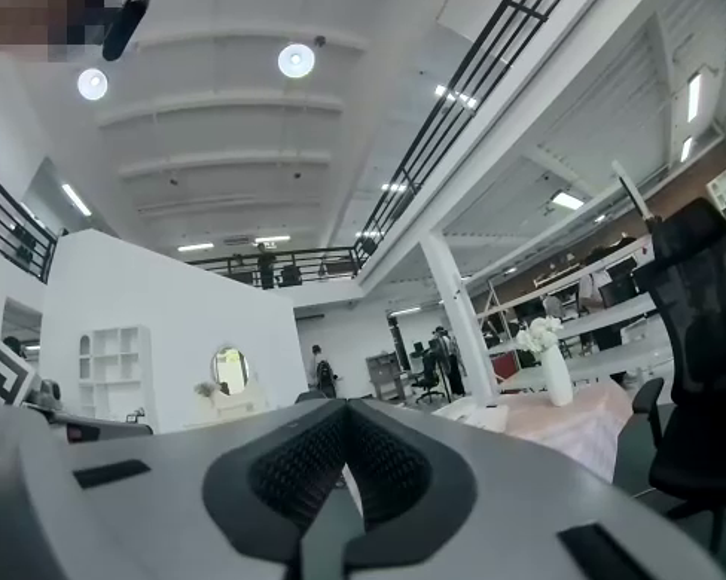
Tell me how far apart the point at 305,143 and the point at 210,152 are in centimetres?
240.0

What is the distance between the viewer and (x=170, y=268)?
2.436 meters

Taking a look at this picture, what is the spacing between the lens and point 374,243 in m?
5.048

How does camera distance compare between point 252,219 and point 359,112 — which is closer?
point 359,112

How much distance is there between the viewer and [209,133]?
379.1cm

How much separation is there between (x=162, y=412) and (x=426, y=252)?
380.6 centimetres

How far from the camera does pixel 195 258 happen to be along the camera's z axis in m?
7.067

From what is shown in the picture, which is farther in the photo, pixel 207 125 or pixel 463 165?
pixel 207 125

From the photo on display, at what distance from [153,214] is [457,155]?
7.762 metres

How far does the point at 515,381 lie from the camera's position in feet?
6.931

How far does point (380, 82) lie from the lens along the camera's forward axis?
3.278 meters

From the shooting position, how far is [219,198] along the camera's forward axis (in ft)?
17.929

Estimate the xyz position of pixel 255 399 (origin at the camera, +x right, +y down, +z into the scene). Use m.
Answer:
(-1.232, 1.270, 2.270)

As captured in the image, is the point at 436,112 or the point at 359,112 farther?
the point at 359,112

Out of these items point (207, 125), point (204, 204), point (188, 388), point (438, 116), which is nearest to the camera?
point (188, 388)

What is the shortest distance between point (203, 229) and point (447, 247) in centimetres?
746.3

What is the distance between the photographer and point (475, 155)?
6.378ft

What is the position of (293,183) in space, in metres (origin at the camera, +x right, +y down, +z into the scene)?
(-2.001, -3.124, 5.999)

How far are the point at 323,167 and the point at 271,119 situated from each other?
1970mm

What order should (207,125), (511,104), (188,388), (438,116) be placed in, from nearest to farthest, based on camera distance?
(511,104) → (188,388) → (438,116) → (207,125)

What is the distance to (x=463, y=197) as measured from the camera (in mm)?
2229

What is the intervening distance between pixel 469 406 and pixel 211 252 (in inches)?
346.99

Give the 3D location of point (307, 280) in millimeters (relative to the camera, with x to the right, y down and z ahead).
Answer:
(-1323, -230, 5194)
